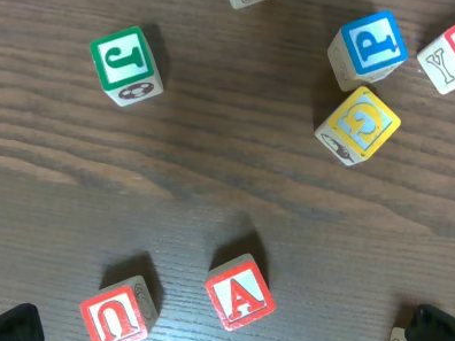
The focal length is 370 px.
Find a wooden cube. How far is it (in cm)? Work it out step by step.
Position in the image: (120, 312)
Edges: (88, 328), (151, 302)
Apparent size = sqrt((151 - 88)^2 + (328 - 302)^2) = 68 px
Actual size ≈ 3.7 cm
Distance from the camera = focal length * actual size / apparent size = 370 * 3.7 / 68 = 20.1 cm
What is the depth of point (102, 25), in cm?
23.5
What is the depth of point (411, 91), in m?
0.23
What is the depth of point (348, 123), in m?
0.20
